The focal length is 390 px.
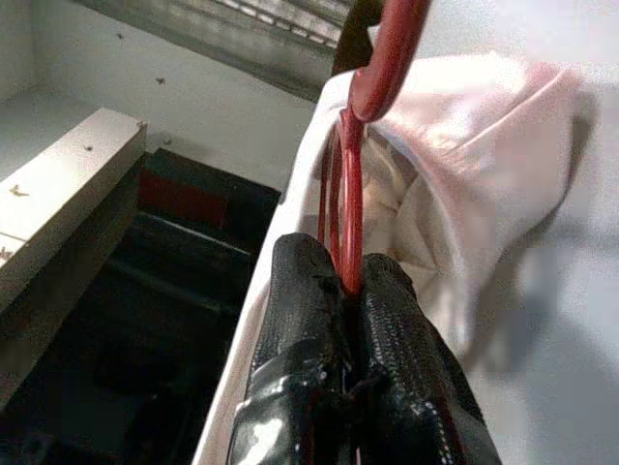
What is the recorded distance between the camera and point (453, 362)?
0.065 metres

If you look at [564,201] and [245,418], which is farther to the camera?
[564,201]

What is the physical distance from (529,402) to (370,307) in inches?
5.18

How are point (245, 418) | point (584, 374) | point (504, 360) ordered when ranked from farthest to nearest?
point (504, 360)
point (584, 374)
point (245, 418)

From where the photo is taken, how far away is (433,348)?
64mm

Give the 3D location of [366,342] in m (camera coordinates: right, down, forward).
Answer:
(0.010, 0.019, 0.065)

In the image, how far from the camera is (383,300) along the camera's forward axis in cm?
7.1

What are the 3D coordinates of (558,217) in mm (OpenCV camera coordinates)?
(112, -6, 174)

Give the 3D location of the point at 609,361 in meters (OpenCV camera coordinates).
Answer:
(0.103, 0.045, 0.134)

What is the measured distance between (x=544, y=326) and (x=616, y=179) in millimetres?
66

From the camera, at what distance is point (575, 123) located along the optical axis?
0.181 metres

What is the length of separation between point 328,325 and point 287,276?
0.015 metres

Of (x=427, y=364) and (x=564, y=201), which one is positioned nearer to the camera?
(x=427, y=364)

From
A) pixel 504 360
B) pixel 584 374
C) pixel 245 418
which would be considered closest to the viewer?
pixel 245 418

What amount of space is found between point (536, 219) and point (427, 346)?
143 millimetres

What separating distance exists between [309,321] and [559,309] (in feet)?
0.468

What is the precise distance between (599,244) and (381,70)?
5.53 inches

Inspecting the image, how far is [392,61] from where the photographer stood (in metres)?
0.061

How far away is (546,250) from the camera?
0.175 m

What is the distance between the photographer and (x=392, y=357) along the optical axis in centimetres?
6.1

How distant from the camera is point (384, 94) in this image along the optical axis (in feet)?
0.215

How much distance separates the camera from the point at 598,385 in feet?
0.444

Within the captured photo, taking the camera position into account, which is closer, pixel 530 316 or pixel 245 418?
pixel 245 418
